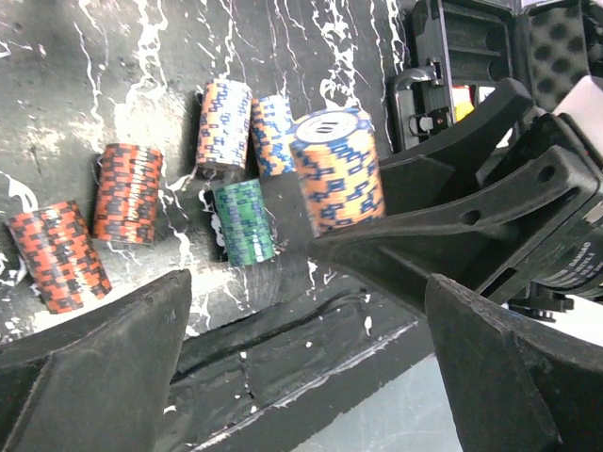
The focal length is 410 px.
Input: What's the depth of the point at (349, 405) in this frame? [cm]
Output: 45.6 centimetres
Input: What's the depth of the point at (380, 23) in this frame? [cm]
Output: 49.4 centimetres
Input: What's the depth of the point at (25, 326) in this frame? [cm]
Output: 27.4 centimetres
